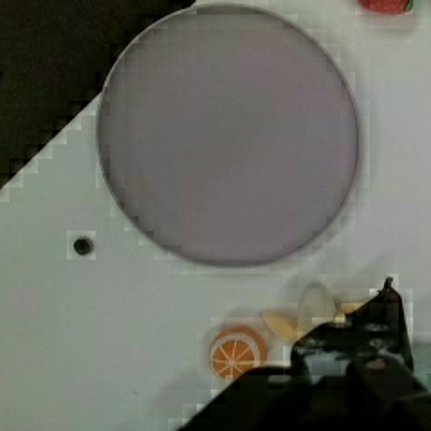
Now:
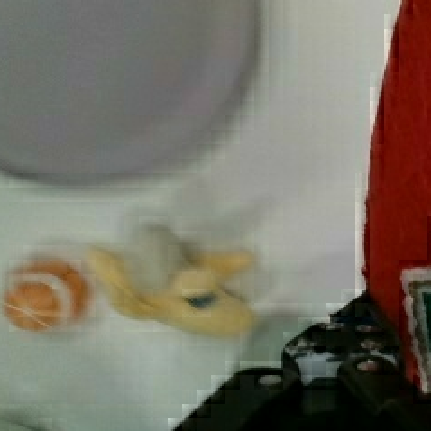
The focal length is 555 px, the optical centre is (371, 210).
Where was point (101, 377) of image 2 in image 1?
[102, 310]
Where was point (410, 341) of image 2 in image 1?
moved
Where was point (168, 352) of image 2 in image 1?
[145, 285]
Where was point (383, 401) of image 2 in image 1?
on the gripper
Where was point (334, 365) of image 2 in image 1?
on the gripper
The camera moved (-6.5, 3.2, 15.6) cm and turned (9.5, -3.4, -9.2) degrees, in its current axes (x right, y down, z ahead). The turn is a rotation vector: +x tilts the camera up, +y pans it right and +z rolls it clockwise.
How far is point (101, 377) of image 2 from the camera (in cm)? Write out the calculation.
In image 1: (102, 310)
Lens distortion: small
Without the rotation = (102, 310) rotated by (-9.5, 3.4, 9.2) degrees = (112, 361)
Shift in y = 361 - 377 = -16 px
Pixels from centre = 361 - 210 = 151 px
Depth = (focal length · move down - pixels from centre · move ahead) / shift = (555 · 3.2 - 151 · 15.6) / (-16) = (1776 - 2355.6) / (-16) = -579.6 / (-16) = 36.2 cm
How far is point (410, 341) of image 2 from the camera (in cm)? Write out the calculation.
In image 1: it moved, so can't triangulate
Estimated depth ≈ 12.8 cm
